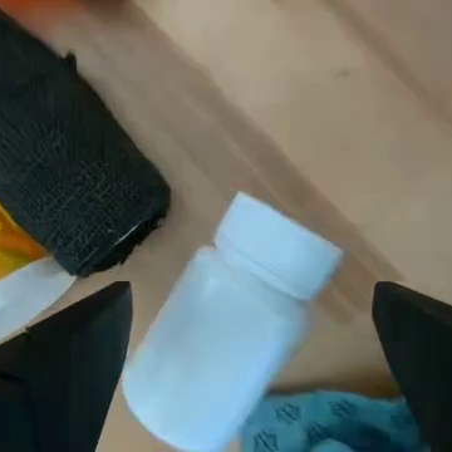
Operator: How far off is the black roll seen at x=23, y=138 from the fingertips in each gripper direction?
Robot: left: 5.8 cm, then up: 4.1 cm, then forward: 0.7 cm
